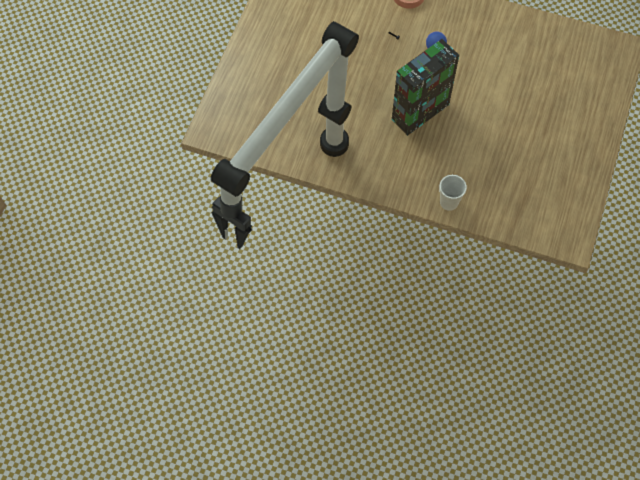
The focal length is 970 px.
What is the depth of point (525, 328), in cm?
326.4
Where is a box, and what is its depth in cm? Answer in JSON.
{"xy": [424, 86], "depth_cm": 233.6}
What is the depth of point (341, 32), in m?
2.08
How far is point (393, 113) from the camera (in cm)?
248.9
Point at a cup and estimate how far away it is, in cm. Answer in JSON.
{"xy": [451, 191], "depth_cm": 241.6}
